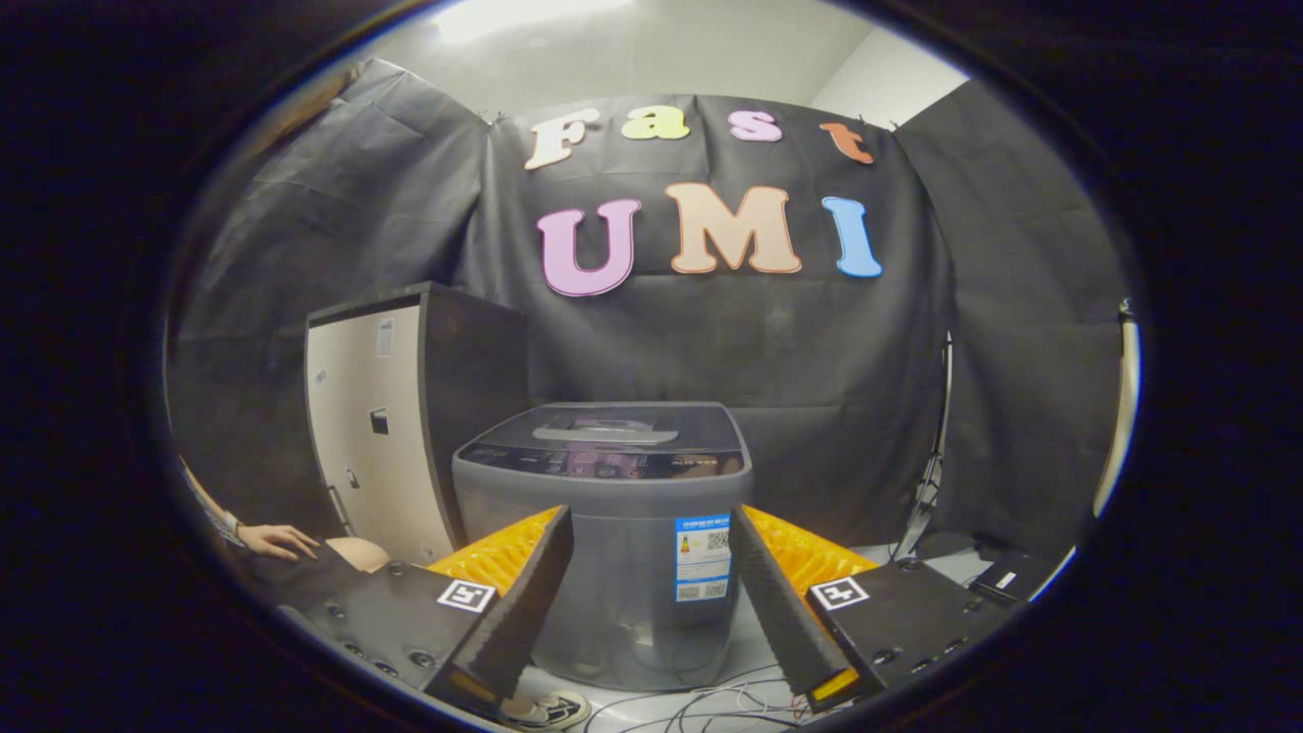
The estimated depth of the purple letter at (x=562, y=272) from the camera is 81.3 centimeters.
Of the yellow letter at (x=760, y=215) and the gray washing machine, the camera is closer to the gray washing machine.
